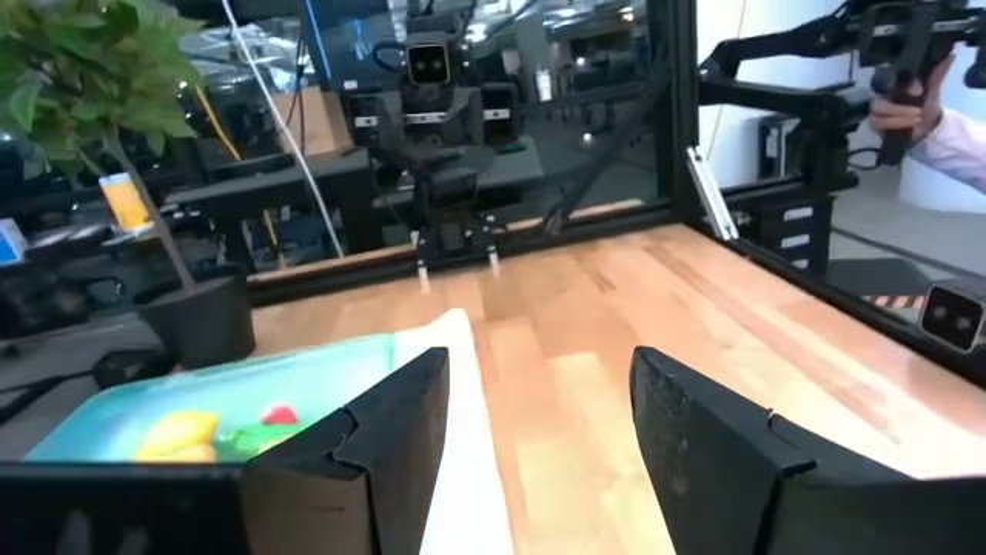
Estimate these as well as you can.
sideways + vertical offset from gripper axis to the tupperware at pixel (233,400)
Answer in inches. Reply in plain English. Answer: Aligning the claw with the tupperware at pixel (233,400) in the tool frame takes 9.3 inches to the left and 7.2 inches down.
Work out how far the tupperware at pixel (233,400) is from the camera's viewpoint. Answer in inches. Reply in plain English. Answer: I'd estimate 16.6 inches.
